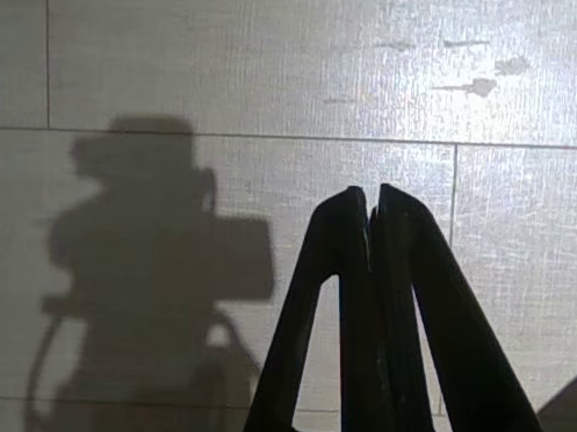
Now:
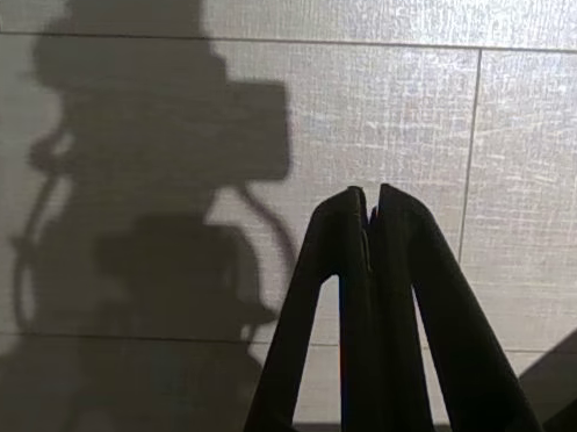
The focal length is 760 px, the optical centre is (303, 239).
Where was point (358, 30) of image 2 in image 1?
[352, 128]
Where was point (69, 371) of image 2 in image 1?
out of view
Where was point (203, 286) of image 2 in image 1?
[215, 353]
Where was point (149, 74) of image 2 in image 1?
[174, 165]
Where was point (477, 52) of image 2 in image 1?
[454, 147]
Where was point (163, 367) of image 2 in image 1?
[176, 431]
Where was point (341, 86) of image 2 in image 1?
[339, 175]
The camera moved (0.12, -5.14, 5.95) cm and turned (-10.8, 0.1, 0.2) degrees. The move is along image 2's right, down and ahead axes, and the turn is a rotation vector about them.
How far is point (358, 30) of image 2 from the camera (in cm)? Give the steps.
In image 1: (352, 128)
Lens distortion: small
With the camera's turn undone = (352, 128) rotated by (10.8, -0.1, -0.2) degrees = (352, -24)
Parallax in y = -24 − 30 = -54 px
Pixels from centre = -24 − 239 = -263 px
Depth = (focal length × move down − pixels from centre × move ahead) ÷ parallax = (760 × (-5.14) − (-263) × 5.95) ÷ (-54) = (-3906.4 − (-1564.85)) ÷ (-54) = -2341.55 ÷ (-54) = 43.4 cm
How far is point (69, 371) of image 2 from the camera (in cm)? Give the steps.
In image 1: out of view, so can't triangulate
Depth by eye ≈ 51.4 cm
